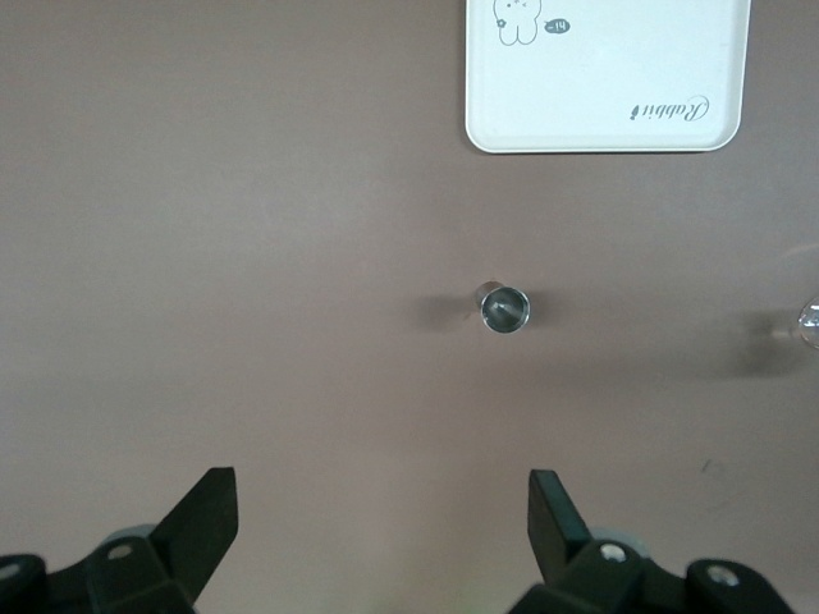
The real-world width of the jigger is close to 5.1 centimeters.
Straight-line distance, the tray @ (607, 73) to the jigger @ (503, 310): 30.7 centimeters.
Relative to the camera, the tray sits at a depth of 56.3 centimeters.
